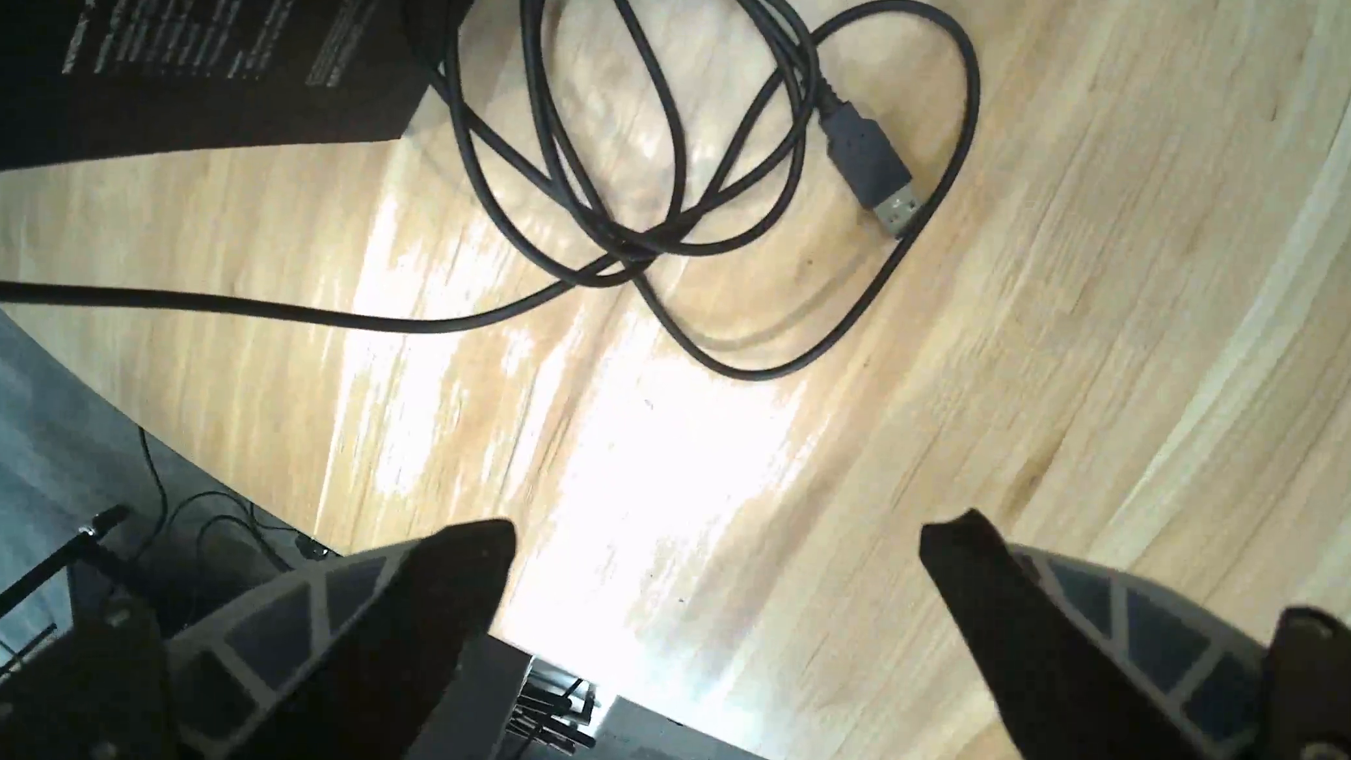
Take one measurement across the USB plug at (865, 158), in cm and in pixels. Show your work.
True size ≈ 4.6 cm
Opposite edges: (818, 87), (910, 226)
Apparent size = √((910 - 818)² + (226 - 87)²) = 167 px
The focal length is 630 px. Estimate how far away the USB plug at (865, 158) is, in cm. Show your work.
Depth = focal length · true size / apparent size = 630 · 4.6 / 167 = 17.4 cm
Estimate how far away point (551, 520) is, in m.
0.218
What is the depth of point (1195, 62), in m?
0.163
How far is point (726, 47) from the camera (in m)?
0.169
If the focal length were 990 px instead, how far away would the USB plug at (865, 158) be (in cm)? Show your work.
Depth = focal length · true size / apparent size = 990 · 4.6 / 167 = 27.3 cm
